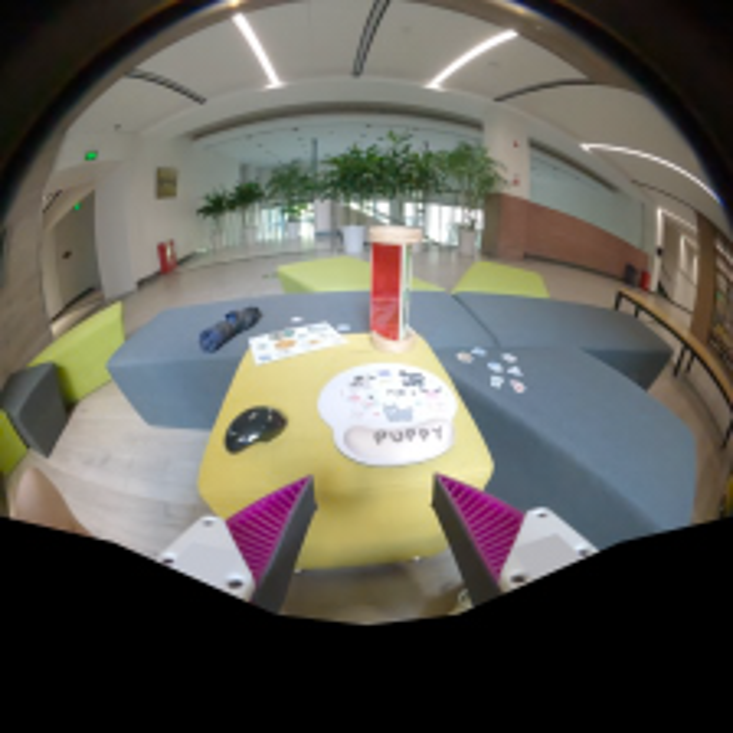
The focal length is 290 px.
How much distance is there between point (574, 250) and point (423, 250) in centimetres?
323.1

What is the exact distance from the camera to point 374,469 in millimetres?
353

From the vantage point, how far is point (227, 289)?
8.937ft

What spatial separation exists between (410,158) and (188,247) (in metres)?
4.77

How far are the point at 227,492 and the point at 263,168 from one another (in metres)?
7.70

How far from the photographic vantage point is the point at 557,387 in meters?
0.56

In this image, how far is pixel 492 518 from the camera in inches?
3.82

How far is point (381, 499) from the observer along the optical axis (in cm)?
34.3

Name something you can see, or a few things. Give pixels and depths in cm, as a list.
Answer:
- small dark mouse (253, 430): 37.9 cm
- yellow round table (328, 469): 35.1 cm

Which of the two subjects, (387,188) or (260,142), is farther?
(260,142)

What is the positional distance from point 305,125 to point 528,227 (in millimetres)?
5283

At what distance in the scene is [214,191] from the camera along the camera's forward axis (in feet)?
17.57

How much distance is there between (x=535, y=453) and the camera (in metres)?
0.48

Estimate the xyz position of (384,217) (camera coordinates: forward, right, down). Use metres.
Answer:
(4.615, 0.311, -2.635)

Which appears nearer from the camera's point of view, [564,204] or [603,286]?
[603,286]

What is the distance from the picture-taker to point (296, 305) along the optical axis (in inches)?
38.24

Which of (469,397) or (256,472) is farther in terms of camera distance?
(469,397)

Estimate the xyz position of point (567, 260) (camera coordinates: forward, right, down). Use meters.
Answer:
(4.338, 3.986, -2.098)
